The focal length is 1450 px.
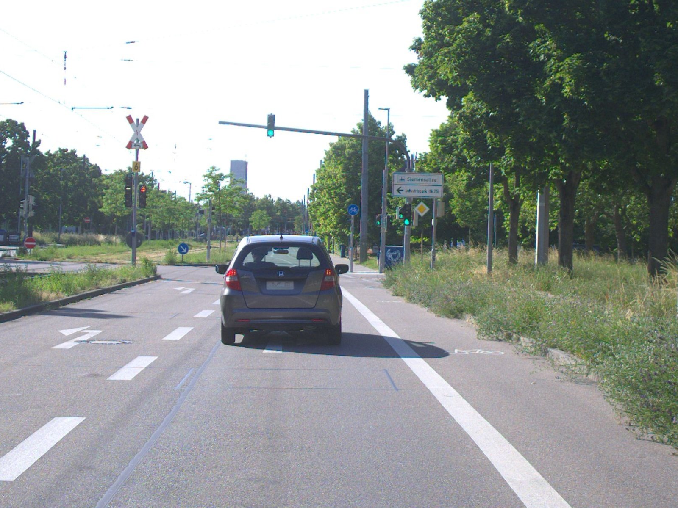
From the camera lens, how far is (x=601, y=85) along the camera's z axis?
102 feet

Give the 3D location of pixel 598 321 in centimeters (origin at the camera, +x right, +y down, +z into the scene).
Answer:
(325, 84, 1824)

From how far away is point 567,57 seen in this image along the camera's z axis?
3223cm

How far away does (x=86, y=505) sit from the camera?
8.08 meters

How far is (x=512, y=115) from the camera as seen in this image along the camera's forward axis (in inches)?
1354

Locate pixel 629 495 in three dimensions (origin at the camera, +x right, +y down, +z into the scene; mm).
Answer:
(1742, 1440, 8734)

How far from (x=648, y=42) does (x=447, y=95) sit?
567 inches

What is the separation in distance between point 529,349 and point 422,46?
1424 inches

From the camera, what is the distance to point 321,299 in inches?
747

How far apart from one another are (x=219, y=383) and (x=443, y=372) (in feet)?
9.09

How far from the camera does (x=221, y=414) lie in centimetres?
1227

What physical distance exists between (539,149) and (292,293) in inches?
735

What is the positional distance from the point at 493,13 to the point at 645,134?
4.85 meters

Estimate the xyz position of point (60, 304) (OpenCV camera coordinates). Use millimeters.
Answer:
(-5480, 980, 28485)

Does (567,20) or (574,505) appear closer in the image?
(574,505)

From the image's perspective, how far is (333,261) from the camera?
19133 mm

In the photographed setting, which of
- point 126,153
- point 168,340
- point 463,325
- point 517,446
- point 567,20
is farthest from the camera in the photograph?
point 126,153

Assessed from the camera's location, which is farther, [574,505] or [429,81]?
[429,81]

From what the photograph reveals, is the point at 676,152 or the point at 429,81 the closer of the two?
the point at 676,152

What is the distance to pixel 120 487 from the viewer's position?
8.81 m

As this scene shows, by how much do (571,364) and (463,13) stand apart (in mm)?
21436

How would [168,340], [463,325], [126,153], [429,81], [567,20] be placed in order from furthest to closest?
[126,153], [429,81], [567,20], [463,325], [168,340]

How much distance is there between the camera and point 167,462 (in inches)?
381
